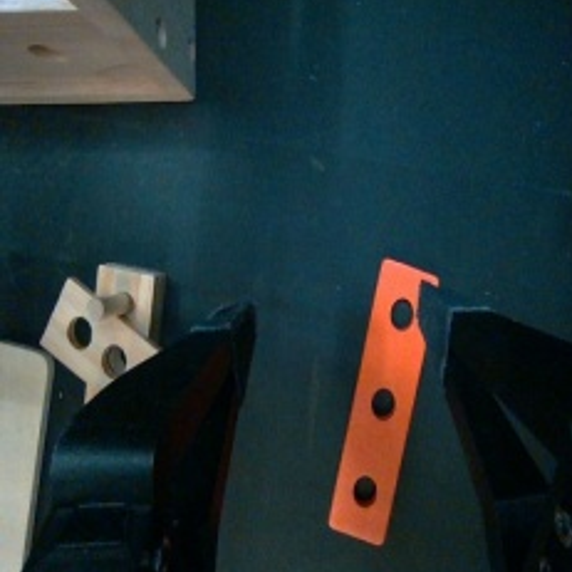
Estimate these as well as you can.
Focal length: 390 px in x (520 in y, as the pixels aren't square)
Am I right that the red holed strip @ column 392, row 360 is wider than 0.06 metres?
Nope
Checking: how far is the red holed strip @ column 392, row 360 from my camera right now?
Its depth is about 197 millimetres.
